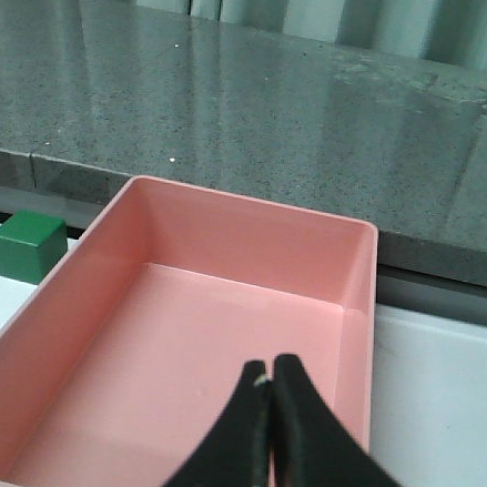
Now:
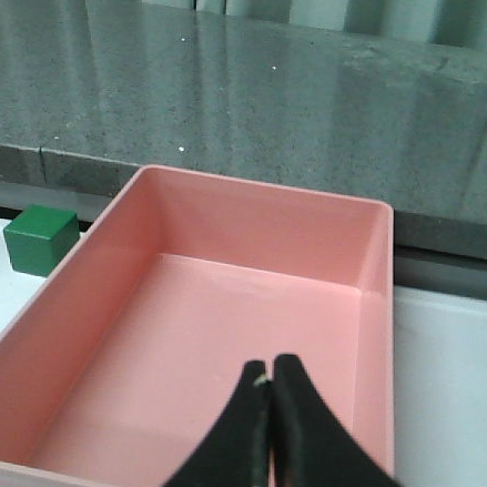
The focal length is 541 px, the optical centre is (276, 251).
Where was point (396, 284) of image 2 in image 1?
[378, 303]
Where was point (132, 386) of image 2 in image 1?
[115, 398]
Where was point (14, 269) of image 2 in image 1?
[1, 274]
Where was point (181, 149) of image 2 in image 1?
[172, 159]
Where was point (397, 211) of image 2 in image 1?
[382, 231]
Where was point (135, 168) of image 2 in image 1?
[126, 177]
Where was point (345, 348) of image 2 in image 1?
[326, 365]
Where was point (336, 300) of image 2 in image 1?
[319, 315]
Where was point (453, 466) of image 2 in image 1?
[426, 486]
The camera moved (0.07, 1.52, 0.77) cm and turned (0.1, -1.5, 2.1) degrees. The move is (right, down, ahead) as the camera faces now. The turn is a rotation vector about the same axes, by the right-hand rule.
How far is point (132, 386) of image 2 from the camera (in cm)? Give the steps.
Match in image 1: (115, 398)
Lens distortion: small
With the camera's turn undone = (115, 398) rotated by (-0.1, 1.5, -2.1) degrees = (136, 403)
Shift in y = 403 − 386 = 17 px
Pixels from centre = 403 − 251 = 152 px
Depth = (focal length × move down − pixels from centre × move ahead) ÷ shift = (541 × 1.52 − 152 × 0.77) ÷ 17 = (822.32 − 117.04) ÷ 17 = 705.28 ÷ 17 = 41.5 cm
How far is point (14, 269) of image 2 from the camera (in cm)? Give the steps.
Match in image 1: (1, 274)
Lens distortion: small
With the camera's turn undone = (1, 274) rotated by (-0.1, 1.5, -2.1) degrees = (20, 284)
Shift in y = 284 − 269 = 15 px
Pixels from centre = 284 − 251 = 33 px
Depth = (focal length × move down − pixels from centre × move ahead) ÷ shift = (541 × 1.52 − 33 × 0.77) ÷ 15 = (822.32 − 25.41) ÷ 15 = 796.91 ÷ 15 = 53.1 cm
